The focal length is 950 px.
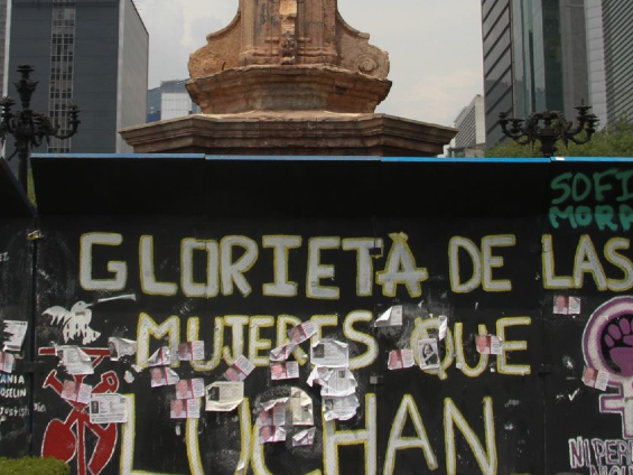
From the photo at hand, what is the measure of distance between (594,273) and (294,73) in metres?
6.81

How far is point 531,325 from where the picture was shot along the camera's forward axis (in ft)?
23.8

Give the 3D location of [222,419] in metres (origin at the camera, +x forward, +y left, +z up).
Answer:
(7.11, 0.69, -1.33)

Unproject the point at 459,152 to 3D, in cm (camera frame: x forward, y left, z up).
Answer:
(4118, -626, 370)

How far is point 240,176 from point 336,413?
1.89 meters

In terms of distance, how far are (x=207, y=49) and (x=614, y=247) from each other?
27.2ft

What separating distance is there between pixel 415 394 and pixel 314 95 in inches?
274

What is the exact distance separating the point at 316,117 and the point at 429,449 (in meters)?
5.47

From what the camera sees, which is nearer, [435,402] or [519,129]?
[435,402]

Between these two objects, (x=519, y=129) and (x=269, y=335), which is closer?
(x=269, y=335)

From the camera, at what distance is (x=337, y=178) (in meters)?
7.05

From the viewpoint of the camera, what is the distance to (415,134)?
11711mm

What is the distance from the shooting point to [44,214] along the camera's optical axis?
728 cm

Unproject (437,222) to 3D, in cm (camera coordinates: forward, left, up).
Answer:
(727, -93, 12)

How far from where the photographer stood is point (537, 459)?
7197mm

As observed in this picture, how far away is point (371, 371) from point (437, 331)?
0.58m

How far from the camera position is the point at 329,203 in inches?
282

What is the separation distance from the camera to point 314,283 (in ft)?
23.6

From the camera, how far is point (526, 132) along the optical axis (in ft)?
44.9

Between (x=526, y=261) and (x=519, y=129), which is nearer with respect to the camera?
(x=526, y=261)

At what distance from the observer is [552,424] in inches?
284
